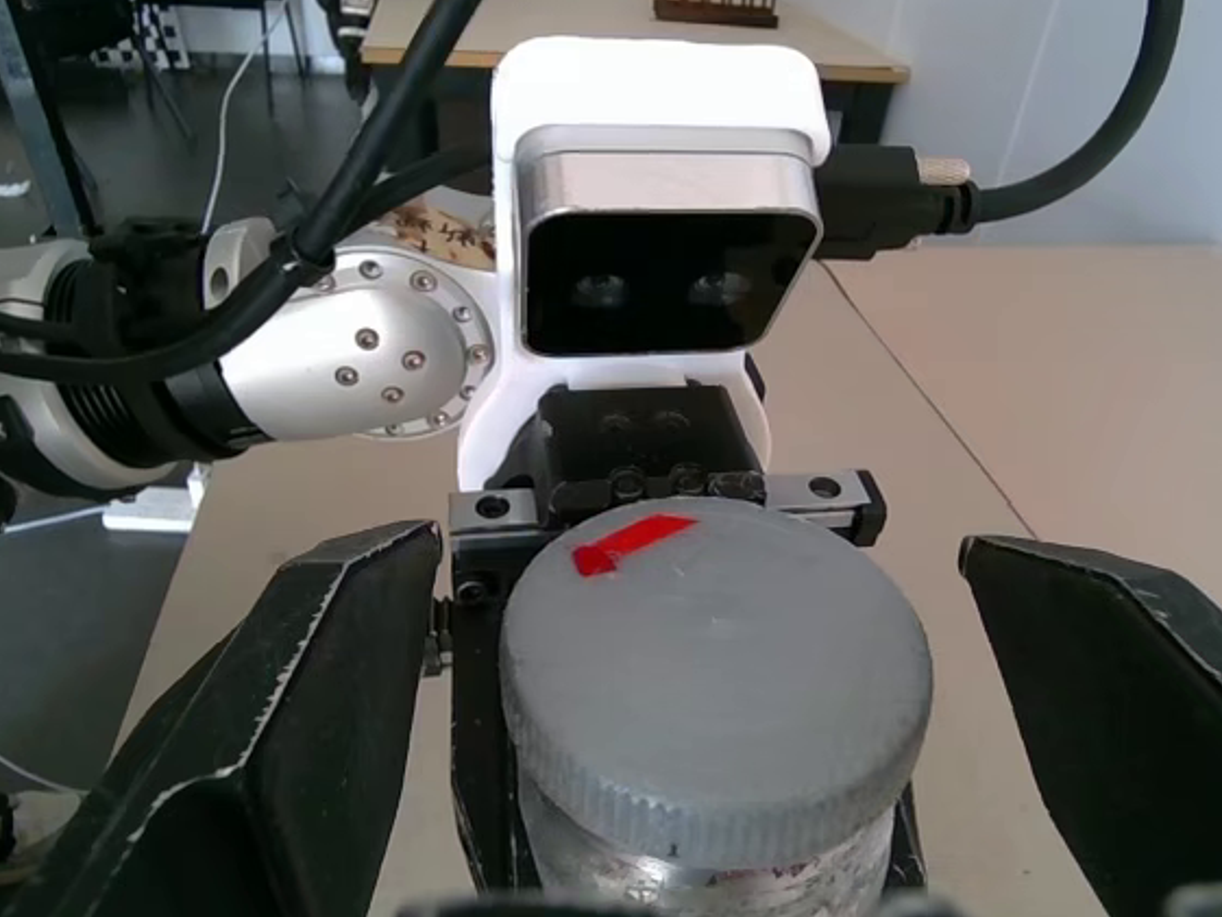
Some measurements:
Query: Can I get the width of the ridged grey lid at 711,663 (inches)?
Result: 1.7
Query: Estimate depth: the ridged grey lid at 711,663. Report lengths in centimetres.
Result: 8.5
